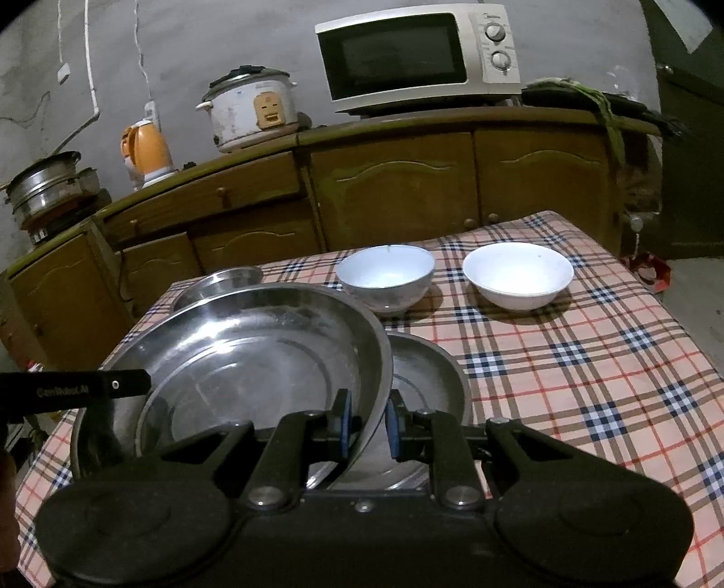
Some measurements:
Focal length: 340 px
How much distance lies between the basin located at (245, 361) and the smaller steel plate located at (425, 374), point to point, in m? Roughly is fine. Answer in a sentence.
The vector from the basin located at (245, 361) to the smaller steel plate located at (425, 374) has a length of 0.19 m.
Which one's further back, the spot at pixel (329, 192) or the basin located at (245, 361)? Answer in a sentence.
Depth comparison of the spot at pixel (329, 192) and the basin located at (245, 361): the farther is the spot at pixel (329, 192).
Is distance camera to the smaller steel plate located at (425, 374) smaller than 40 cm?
Yes.
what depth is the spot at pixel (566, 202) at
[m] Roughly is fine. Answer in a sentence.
From where the picture was taken, the spot at pixel (566, 202) is about 0.67 m away.
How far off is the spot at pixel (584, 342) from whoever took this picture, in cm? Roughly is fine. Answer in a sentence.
The spot at pixel (584, 342) appears at a camera distance of 34 cm.
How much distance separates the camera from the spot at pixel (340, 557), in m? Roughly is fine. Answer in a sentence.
Seen from the camera, the spot at pixel (340, 557) lies at a depth of 0.04 m.
